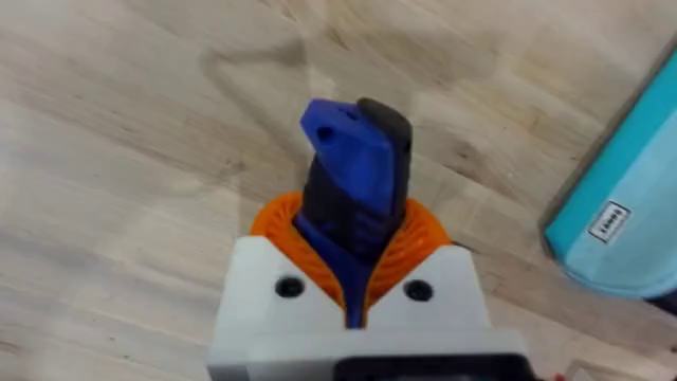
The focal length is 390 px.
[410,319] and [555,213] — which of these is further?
[555,213]

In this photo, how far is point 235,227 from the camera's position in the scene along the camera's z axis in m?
0.20

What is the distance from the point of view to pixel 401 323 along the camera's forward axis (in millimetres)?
102

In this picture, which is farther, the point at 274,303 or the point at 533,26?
the point at 533,26

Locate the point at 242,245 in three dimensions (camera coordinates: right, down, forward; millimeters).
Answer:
(-33, 20, 129)

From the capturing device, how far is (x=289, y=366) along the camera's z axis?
8.8cm

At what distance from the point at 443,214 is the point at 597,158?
81 mm

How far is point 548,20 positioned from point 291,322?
157 mm

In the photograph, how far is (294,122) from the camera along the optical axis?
0.578ft

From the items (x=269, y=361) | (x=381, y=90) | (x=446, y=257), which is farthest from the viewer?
(x=381, y=90)

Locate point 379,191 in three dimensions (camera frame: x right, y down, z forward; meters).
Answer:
(0.013, 0.002, 0.137)

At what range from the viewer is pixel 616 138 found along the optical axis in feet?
0.61

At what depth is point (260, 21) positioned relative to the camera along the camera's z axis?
0.513 feet

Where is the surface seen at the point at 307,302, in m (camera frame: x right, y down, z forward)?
(-0.010, 0.033, 0.107)

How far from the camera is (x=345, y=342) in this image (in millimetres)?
91

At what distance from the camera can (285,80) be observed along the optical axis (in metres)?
0.17

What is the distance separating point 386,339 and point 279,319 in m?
0.03

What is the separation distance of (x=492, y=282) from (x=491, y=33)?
0.14 metres

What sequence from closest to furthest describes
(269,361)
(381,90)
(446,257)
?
(269,361)
(446,257)
(381,90)

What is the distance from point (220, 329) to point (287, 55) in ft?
0.37

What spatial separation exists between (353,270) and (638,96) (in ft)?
0.51

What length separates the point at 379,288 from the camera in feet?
0.39

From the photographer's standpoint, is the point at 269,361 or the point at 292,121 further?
the point at 292,121
